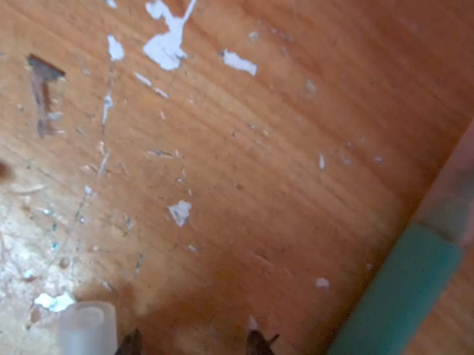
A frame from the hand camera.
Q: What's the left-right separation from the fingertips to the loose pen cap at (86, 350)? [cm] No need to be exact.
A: Roughly 3cm to the left for the loose pen cap at (86, 350).
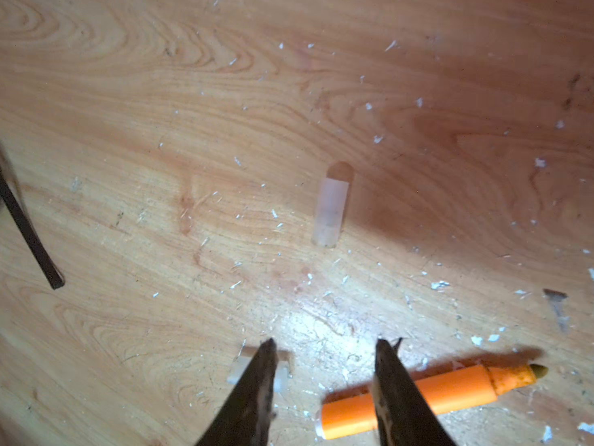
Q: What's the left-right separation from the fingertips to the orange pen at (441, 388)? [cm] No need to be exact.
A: Roughly 6cm to the right for the orange pen at (441, 388).
